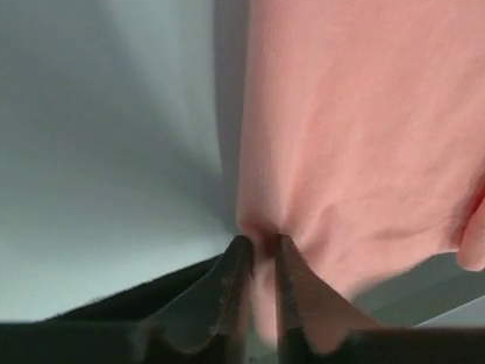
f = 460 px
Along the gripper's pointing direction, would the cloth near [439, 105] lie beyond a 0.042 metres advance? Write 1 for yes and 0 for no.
0
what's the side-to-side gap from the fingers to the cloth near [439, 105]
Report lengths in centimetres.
5.5 centimetres right
